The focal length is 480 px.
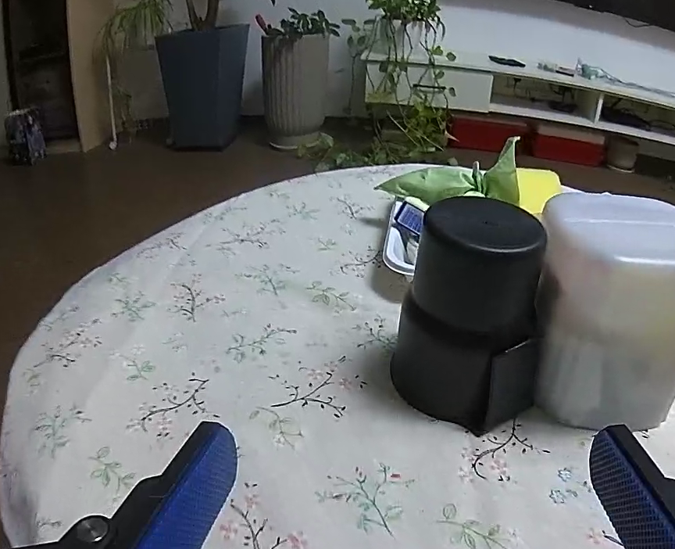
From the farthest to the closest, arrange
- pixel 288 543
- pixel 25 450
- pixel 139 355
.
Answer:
pixel 139 355
pixel 25 450
pixel 288 543

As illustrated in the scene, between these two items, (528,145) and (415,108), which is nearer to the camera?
(415,108)

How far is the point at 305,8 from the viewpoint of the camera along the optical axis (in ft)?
6.289

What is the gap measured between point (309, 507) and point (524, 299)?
0.157 metres

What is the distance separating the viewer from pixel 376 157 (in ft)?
6.051

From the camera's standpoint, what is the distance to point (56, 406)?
0.274 metres

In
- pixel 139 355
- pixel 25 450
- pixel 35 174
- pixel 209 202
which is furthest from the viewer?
pixel 35 174

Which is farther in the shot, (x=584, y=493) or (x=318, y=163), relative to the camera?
(x=318, y=163)

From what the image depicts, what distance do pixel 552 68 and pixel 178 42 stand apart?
159.6 centimetres

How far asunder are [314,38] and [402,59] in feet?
1.162

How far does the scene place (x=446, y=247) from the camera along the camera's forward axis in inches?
9.21

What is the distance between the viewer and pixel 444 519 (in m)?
0.218

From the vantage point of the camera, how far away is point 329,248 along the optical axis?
1.445 ft

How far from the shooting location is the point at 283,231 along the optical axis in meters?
0.467

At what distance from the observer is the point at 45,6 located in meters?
1.812

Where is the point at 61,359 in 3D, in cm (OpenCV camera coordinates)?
(-20.8, 5.9, 31.3)

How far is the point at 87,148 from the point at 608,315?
8.280ft

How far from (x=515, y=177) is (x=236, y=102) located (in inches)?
73.76

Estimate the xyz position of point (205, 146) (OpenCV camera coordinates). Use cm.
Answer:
(-59.8, -56.4, 204.4)

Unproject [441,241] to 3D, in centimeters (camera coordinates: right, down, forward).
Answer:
(5.1, -1.7, 23.6)

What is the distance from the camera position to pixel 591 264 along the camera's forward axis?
0.216 metres

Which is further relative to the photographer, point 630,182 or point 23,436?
point 630,182

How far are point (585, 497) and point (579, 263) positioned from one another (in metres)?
0.130
